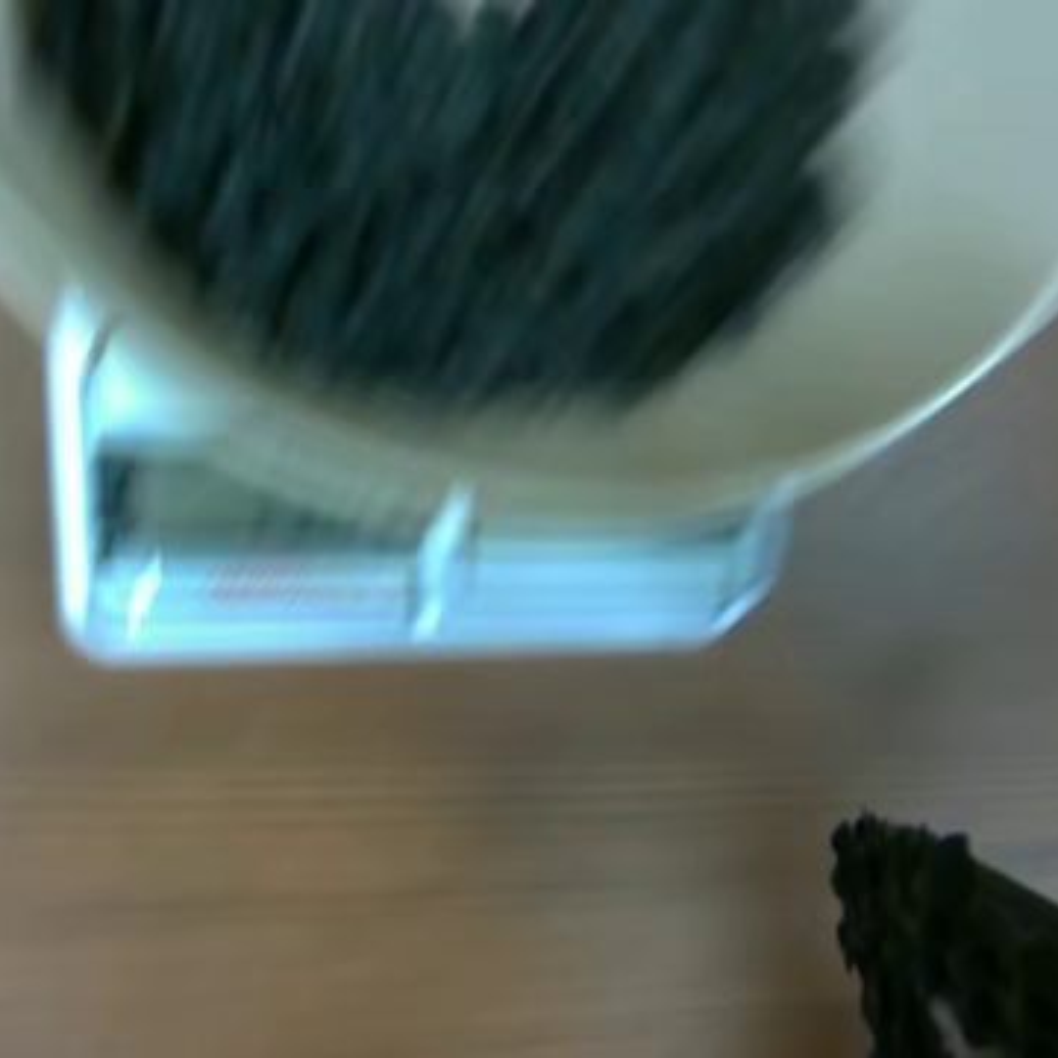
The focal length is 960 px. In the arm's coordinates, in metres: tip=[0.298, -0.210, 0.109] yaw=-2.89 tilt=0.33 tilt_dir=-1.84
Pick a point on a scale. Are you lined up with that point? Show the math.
Scale: pixel (213, 574)
Where the gripper would land: (324, 589)
Offset right in the image ≈ -0.024 m
Offset up in the image ≈ 0.008 m
Image right, in the arm's axes = (cos(yaw), sin(yaw)) = (cos(-2.89), sin(-2.89)) = (-0.969, -0.249)
Image up, in the arm's axes = (-sin(yaw), cos(yaw)) = (0.249, -0.969)
Move = offset right · image right + offset up · image up = -0.024 · (-0.969, -0.249) + 0.008 · (0.249, -0.969) = (0.025, -0.002) m
Goal = tip + move = (0.298, -0.210) + (0.025, -0.002) = (0.323, -0.212) m
Distance to move = √(0.025² + (-0.002)²) = 0.025 m
Lined up (within 0.02 m)? 0.025 ≥ 0.02, so no
